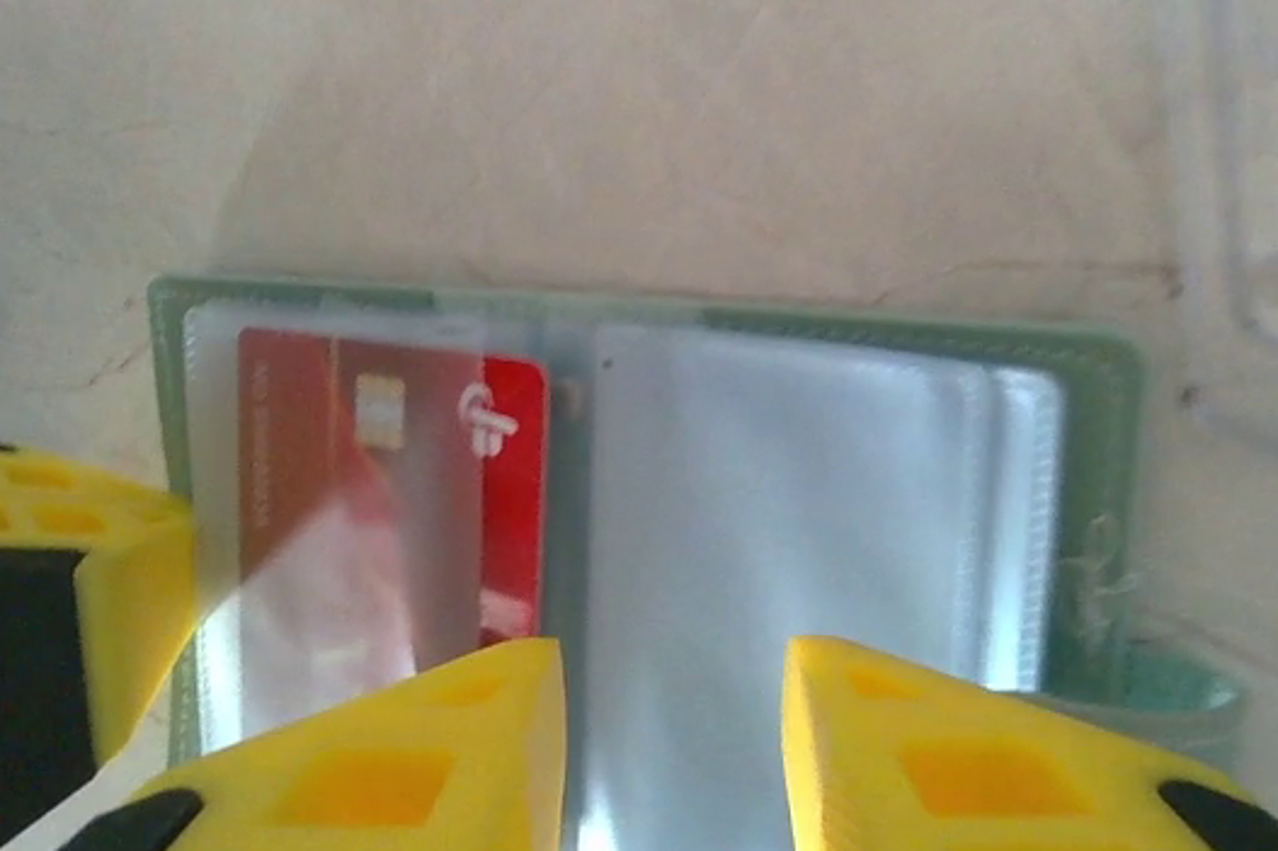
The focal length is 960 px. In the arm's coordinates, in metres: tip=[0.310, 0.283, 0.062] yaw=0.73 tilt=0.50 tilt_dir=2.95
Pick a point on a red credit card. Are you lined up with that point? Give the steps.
Red credit card: pixel (394, 459)
Spot straight below the gripper: (770, 548)
Error right in the image ≈ -0.057 m
Error up in the image ≈ 0.011 m
Image right, in the arm's axes = (cos(yaw), sin(yaw)) = (cos(0.73), sin(0.73)) = (0.745, 0.667)
Image up, in the arm's axes = (-sin(yaw), cos(yaw)) = (-0.667, 0.745)
Move = error right × image right + error up × image up = -0.057 × (0.745, 0.667) + 0.011 × (-0.667, 0.745) = (-0.050, -0.030) m
New position = tip + move = (0.310, 0.283) + (-0.050, -0.030) = (0.260, 0.253) m
Length of the move = √((-0.050)² + (-0.030)²) = 0.058 m
Lined up (within 0.02 m)? 0.058 ≥ 0.02, so no
